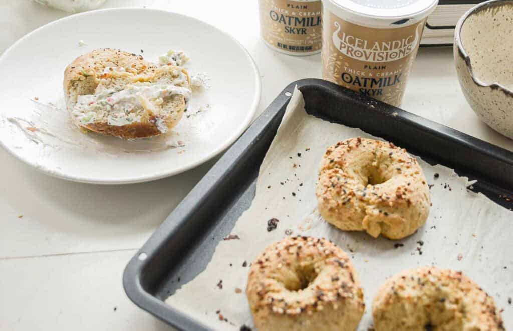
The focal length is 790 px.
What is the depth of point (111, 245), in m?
0.587
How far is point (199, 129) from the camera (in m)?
0.652
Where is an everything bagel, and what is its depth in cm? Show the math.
Pixel: (371, 189)
Endpoints: (320, 167), (428, 212)
Size in pixels = √((428 − 320)² + (212 − 167)²) = 117 px
Physical size ≈ 8.5 cm
Depth = focal length × physical size / size in pixels = 790 × 8.5 / 117 = 57.4 cm
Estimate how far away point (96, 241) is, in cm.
58.9
